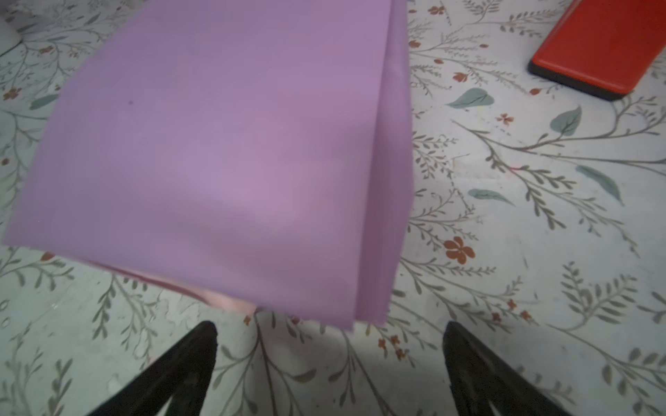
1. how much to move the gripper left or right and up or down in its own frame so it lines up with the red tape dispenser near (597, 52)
right by 17.6 centimeters; up by 10.1 centimeters
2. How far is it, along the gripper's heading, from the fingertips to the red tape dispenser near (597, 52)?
11.2 centimeters
